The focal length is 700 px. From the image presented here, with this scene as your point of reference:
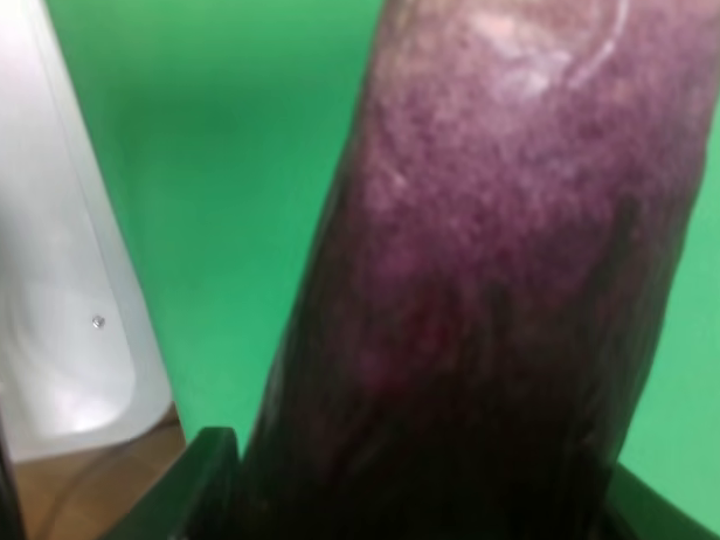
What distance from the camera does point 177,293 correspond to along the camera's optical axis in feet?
1.05

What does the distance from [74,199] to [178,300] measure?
8.17 inches

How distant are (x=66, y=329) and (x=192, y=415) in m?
0.22

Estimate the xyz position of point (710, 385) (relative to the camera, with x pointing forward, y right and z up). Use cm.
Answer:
(32.2, 15.8, -5.2)

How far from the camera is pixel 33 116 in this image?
46.9cm

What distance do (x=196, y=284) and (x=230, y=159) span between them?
0.192 ft

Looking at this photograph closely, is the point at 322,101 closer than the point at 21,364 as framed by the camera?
Yes

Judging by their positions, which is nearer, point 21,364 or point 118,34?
point 118,34

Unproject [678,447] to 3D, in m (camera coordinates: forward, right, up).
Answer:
(0.328, 0.146, -0.081)

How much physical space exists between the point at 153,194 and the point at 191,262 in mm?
34

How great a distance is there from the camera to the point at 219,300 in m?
0.32

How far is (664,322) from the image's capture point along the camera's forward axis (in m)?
0.31

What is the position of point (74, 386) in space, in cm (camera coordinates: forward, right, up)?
(51.3, -20.8, -8.5)

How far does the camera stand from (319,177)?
307 millimetres

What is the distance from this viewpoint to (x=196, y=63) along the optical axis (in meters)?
0.30

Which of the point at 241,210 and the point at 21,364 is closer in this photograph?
the point at 241,210

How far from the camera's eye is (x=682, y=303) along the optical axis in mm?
315

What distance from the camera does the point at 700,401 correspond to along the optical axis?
32.4 centimetres

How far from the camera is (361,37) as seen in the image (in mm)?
297

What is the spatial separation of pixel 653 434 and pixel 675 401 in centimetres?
1.8

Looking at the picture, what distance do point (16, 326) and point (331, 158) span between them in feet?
1.03
